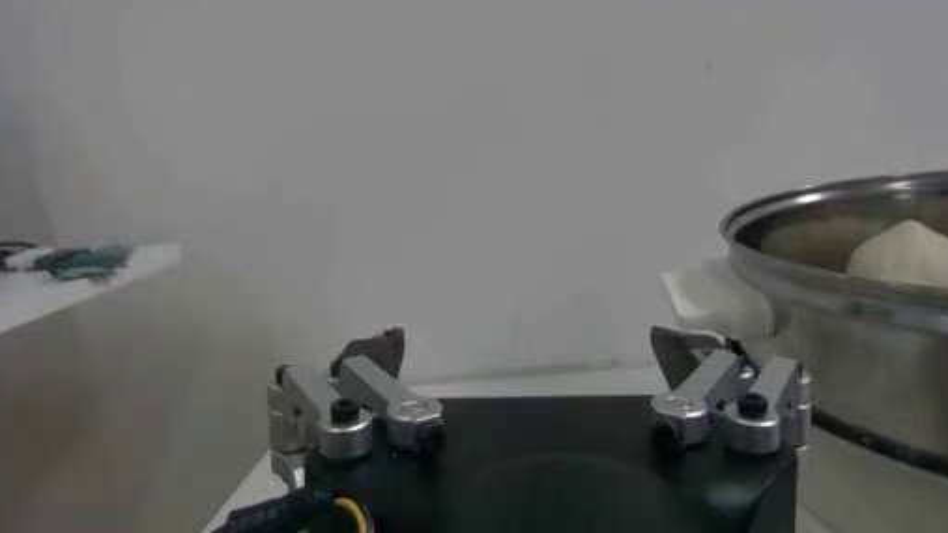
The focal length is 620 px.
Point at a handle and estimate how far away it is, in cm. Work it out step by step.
Pixel: (722, 307)
Edges: (677, 318), (759, 292)
Apparent size = √((759 - 677)² + (318 - 292)²) = 86 px
Actual size ≈ 4.2 cm
Depth = focal length · actual size / apparent size = 620 · 4.2 / 86 = 30.3 cm
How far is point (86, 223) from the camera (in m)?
0.71
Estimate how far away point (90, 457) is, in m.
0.77
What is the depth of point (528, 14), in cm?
64.6
